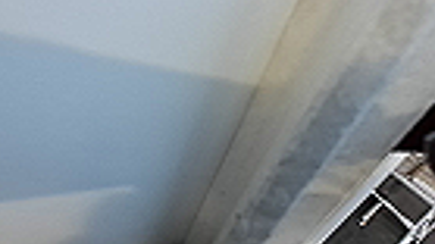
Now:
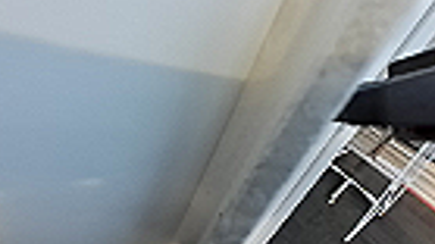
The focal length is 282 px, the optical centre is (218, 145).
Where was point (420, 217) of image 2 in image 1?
out of view
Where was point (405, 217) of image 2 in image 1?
out of view
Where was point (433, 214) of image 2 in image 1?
out of view
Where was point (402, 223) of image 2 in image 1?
out of view
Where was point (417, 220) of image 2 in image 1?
out of view
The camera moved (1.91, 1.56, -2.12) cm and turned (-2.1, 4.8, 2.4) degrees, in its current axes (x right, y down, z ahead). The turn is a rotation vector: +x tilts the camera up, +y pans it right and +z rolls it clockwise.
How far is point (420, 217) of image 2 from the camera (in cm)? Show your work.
Same point in image 1: out of view, so can't triangulate
Depth ≈ 207.3 cm
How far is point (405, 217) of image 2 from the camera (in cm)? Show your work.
Same point in image 1: out of view, so can't triangulate
Depth ≈ 200.5 cm
